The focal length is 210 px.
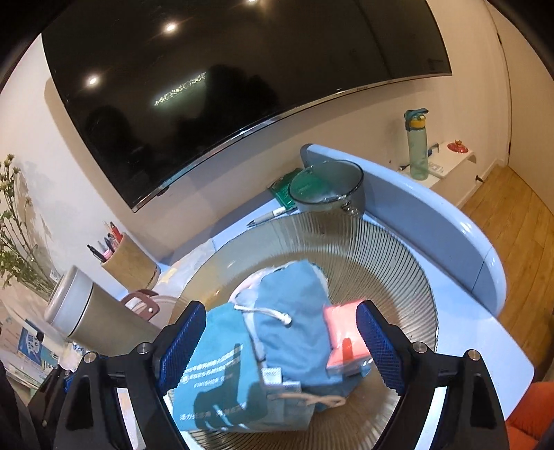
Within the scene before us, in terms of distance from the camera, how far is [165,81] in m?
0.210

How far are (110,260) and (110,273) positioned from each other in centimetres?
4.0

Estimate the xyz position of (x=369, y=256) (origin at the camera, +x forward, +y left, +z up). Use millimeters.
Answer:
(224, -101, -12)

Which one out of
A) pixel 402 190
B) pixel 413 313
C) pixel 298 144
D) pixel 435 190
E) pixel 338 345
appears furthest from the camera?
pixel 435 190

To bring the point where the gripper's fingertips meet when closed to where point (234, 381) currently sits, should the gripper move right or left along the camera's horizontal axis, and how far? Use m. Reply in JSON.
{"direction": "left", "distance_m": 0.039}

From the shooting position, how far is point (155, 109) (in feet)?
0.752

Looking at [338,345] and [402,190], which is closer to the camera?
[338,345]

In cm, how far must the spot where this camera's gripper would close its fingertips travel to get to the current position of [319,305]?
9.0

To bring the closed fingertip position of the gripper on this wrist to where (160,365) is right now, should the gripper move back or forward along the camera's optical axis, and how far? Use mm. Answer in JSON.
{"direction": "back", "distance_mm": 68}

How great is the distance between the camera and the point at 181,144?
0.909ft

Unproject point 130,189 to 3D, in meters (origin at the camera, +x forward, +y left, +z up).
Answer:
(0.276, 0.239, 0.091)

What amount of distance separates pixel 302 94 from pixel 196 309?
1.197 feet

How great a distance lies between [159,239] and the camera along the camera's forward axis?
451 mm

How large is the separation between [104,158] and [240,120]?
228 millimetres

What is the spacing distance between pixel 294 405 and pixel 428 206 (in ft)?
0.772

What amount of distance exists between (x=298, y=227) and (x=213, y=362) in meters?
0.189

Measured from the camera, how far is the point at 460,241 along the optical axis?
0.161m

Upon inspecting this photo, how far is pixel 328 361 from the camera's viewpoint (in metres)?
0.170

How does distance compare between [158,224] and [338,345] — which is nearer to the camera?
[338,345]

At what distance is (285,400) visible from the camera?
14.4cm

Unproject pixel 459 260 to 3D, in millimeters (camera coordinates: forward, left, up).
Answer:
(172, -198, -16)

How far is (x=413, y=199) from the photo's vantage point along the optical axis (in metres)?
0.205

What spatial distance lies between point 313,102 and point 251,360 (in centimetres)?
39.5

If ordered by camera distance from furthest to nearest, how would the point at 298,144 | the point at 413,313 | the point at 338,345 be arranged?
the point at 298,144 > the point at 338,345 > the point at 413,313

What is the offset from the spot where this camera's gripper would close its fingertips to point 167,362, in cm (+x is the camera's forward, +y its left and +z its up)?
(-6.5, 4.3, -0.8)

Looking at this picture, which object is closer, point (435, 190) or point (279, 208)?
point (279, 208)

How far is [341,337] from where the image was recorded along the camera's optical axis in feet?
0.585
